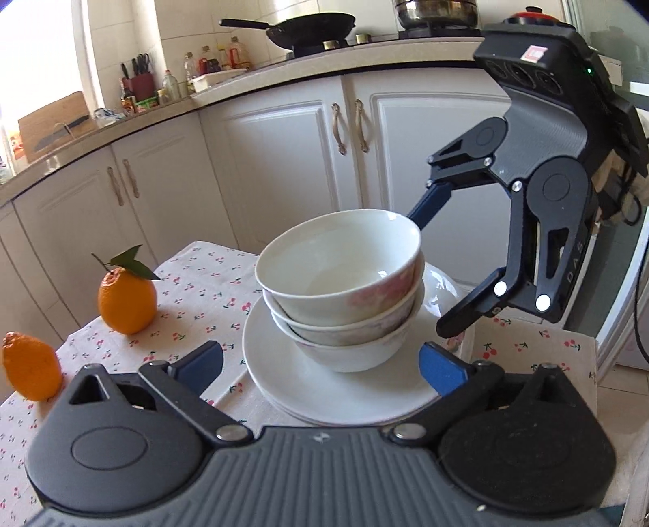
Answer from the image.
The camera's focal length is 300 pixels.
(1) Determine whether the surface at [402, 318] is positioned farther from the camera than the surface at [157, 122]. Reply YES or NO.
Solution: NO
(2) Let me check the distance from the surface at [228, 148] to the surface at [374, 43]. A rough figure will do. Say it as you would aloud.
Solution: sixty-eight centimetres
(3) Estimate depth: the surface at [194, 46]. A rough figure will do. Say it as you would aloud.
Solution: one hundred four centimetres
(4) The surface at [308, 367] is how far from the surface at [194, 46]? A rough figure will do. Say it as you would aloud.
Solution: one hundred fifty-two centimetres
